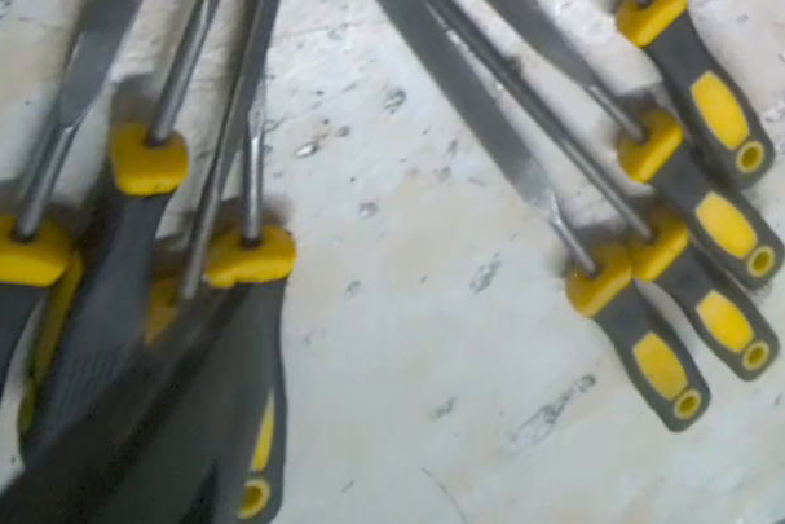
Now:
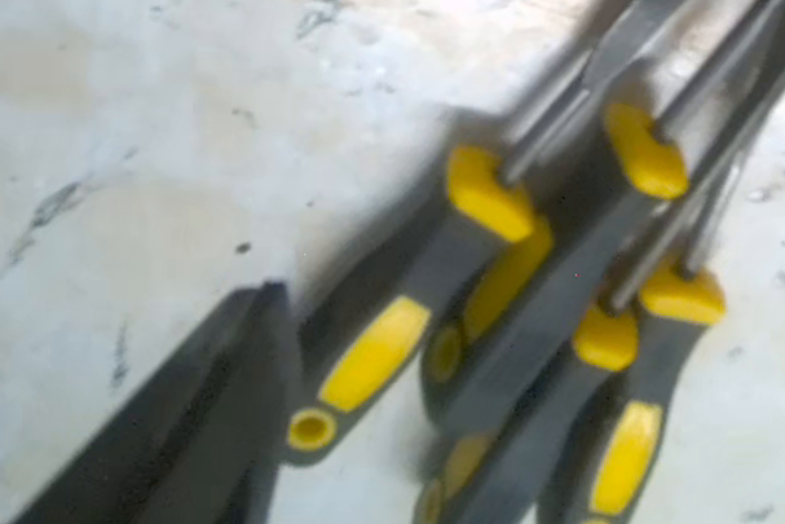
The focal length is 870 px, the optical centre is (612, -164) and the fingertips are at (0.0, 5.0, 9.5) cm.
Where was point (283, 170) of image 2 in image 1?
out of view
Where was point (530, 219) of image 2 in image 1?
[63, 258]
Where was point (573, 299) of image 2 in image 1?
[124, 309]
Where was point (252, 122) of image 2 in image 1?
out of view
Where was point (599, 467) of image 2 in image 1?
[256, 436]
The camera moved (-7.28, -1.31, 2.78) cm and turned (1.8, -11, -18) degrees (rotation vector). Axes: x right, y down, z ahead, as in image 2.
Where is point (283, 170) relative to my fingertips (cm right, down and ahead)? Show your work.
Same point in image 1: out of view, so can't triangulate
Estimated depth ≈ 14.6 cm
Right of the camera ≈ -5.5 cm
Down from the camera ≈ 5.2 cm
From the fingertips = (right, down, depth) - fingertips = (-5.5, 5.2, 14.6) - (0.0, 5.0, 9.5) = (-5.5, 0.2, 5.1) cm
Between the fingers? no
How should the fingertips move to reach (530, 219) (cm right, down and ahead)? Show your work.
Same point in image 1: (63, 258)
Lens distortion: small
Corrected for the turn = (63, 258) rotated by (-1.8, 11, 18) degrees = (173, 96)
Parallax in x = 173 - 530 = -357 px
Pixels from centre = 173 - 612 = -439 px
Depth = (focal length × move right - pixels from centre × move ahead) / parallax = (870 × (-7.28) - (-439) × 2.78) / (-357) = (-6333.6 - (-1220.42)) / (-357) = -5113.18 / (-357) = 14.3 cm
Right of the camera ≈ -1.3 cm
Down from the camera ≈ 5.9 cm
From the fingertips = (right, down, depth) - fingertips = (-1.3, 5.9, 14.3) - (0.0, 5.0, 9.5) = (-1.3, 0.9, 4.8) cm
Between the fingers? no
